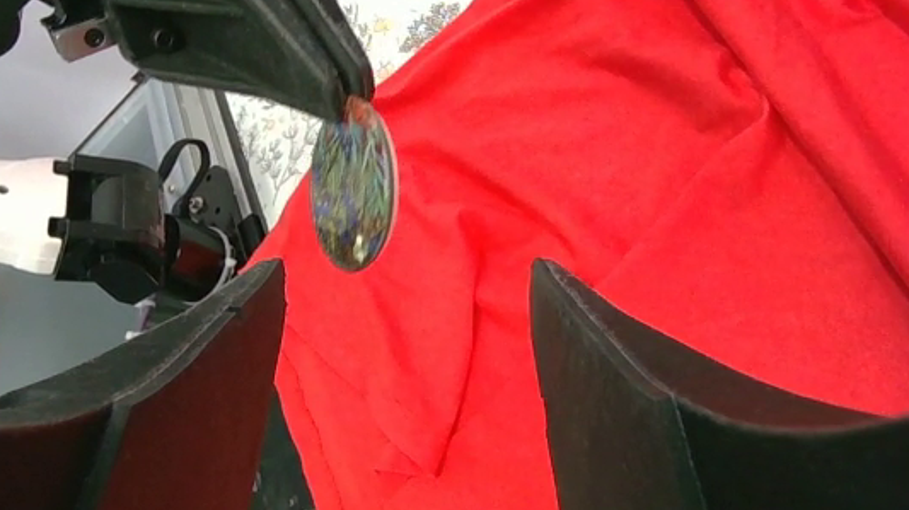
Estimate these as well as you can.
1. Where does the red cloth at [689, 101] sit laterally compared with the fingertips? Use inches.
6.0 in to the right.
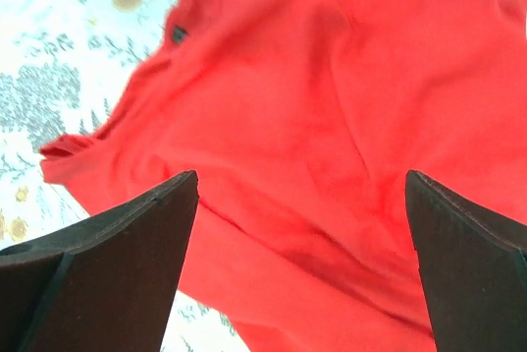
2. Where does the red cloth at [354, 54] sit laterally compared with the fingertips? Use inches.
1.5 in to the right.
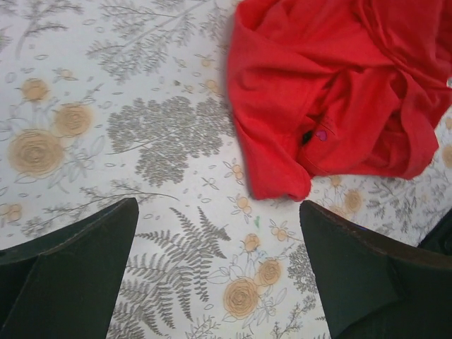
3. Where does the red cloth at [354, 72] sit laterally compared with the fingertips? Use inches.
5.8 in to the right.
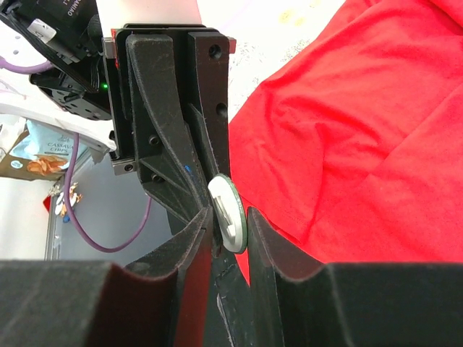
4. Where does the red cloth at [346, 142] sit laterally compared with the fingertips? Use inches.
5.5 in to the right.
